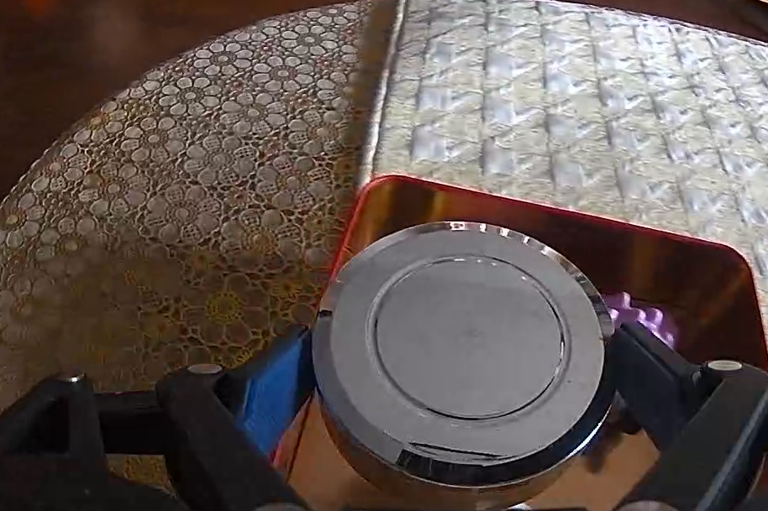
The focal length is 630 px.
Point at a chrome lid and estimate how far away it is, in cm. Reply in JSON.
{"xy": [460, 342], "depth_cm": 12.4}
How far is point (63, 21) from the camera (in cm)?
123.1
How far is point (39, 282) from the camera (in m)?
0.270
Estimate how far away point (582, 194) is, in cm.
37.6
